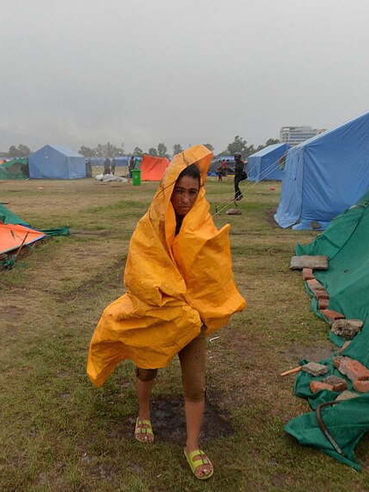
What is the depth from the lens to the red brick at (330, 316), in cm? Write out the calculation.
Opposite edges: (321, 309), (341, 319)
Real size parallel to the image plane ≈ 23.1 cm
Size in pixels = sqrt((341 - 321)^2 + (319 - 309)^2) = 22 px
Focal length ≈ 410 px
Depth = focal length * real size / size in pixels = 410 * 23.1 / 22 = 430.5 cm
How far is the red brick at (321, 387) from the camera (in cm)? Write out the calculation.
Opposite edges: (309, 387), (332, 386)
Real size parallel to the image plane ≈ 16.2 cm
Size in pixels = sqrt((332 - 309)^2 + (387 - 386)^2) = 23 px
Depth = focal length * real size / size in pixels = 410 * 16.2 / 23 = 288.8 cm
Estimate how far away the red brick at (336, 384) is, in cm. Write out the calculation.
Opposite edges: (321, 381), (346, 381)
Real size parallel to the image plane ≈ 17.9 cm
Size in pixels = 346 - 321 = 25 px
Depth = focal length * real size / size in pixels = 410 * 17.9 / 25 = 293.6 cm
